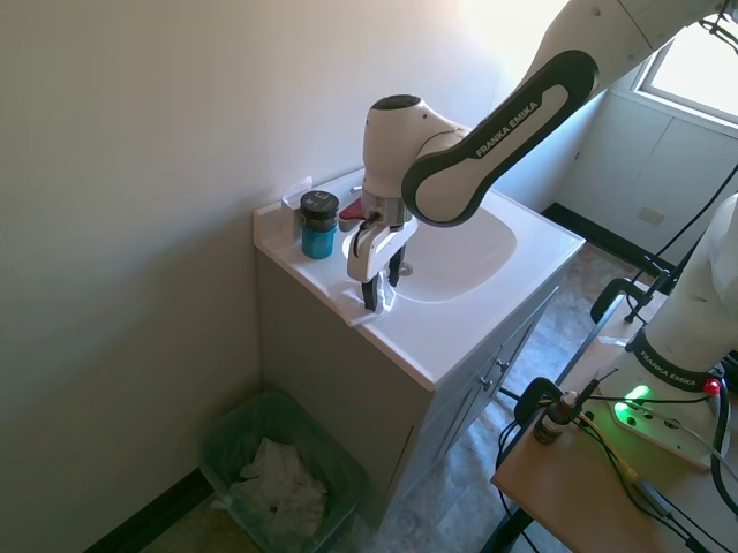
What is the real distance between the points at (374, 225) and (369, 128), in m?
0.142
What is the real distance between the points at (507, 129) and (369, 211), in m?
0.251
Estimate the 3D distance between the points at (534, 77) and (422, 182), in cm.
16.5
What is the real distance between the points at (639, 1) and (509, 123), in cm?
16.3
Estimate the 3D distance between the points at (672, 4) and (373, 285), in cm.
50.8
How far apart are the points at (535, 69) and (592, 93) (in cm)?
6.6
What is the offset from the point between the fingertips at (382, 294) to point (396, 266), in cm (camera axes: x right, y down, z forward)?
2.6, -5.1, 0.2
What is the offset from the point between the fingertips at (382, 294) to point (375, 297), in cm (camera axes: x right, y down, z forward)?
-1.3, 0.4, -5.5
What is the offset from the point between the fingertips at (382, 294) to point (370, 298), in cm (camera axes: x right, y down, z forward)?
-2.1, 0.6, -5.5
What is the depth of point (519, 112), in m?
0.505
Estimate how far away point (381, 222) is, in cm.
70.2
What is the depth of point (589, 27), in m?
0.482
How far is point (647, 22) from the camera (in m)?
0.465
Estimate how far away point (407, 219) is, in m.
0.708
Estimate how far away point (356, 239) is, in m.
0.664
